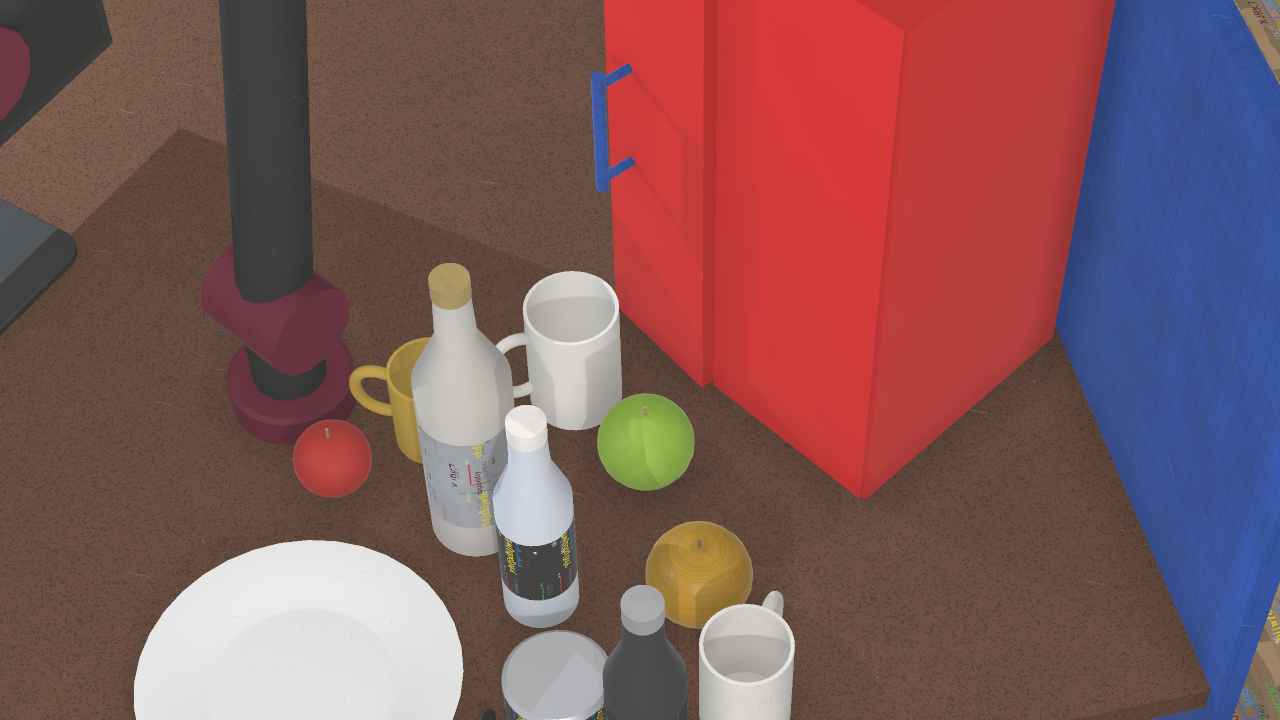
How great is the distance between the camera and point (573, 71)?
2280 millimetres

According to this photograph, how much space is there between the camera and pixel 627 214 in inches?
77.93

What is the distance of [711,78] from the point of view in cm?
175.7

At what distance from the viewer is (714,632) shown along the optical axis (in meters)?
1.801

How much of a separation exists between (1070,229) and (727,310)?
28.6 centimetres

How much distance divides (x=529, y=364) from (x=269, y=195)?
0.281 m

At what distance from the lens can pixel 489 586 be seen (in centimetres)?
192.3

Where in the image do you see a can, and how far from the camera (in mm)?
[554, 678], 1829 mm

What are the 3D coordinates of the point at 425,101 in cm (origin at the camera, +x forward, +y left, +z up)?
(225.9, 20.1, 24.2)

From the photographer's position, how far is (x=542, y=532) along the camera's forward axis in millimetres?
1795

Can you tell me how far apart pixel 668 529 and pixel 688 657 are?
121mm

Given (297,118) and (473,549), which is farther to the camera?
(473,549)

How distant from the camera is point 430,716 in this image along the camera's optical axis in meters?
1.832

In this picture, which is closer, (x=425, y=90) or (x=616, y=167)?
(x=616, y=167)

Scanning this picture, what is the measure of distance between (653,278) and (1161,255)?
0.434m

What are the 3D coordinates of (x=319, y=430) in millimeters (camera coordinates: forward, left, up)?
(1950, 259, -57)

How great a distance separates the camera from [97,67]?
2294 millimetres

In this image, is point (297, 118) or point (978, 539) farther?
point (978, 539)
